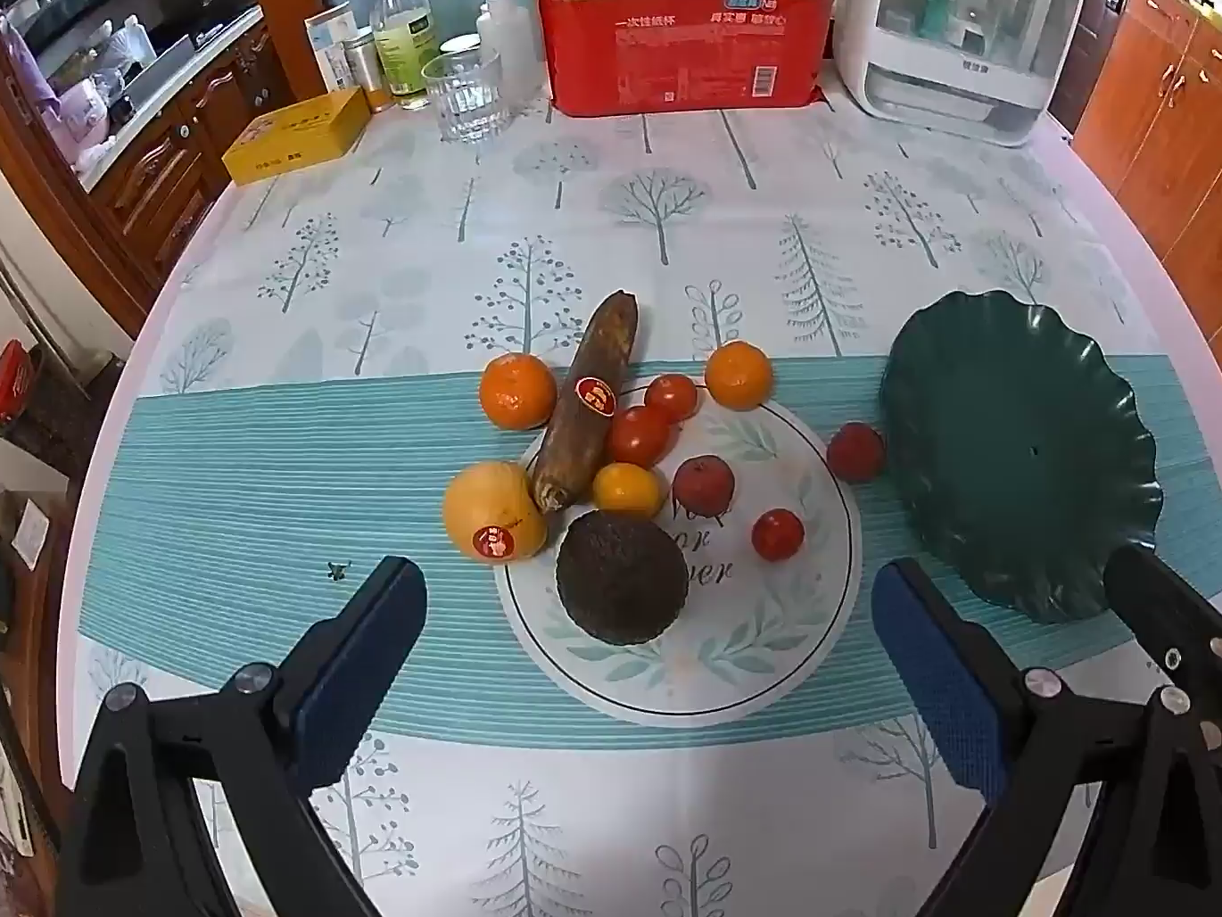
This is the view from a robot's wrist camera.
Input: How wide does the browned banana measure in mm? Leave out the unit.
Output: 31
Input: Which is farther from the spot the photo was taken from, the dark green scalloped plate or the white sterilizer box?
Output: white sterilizer box
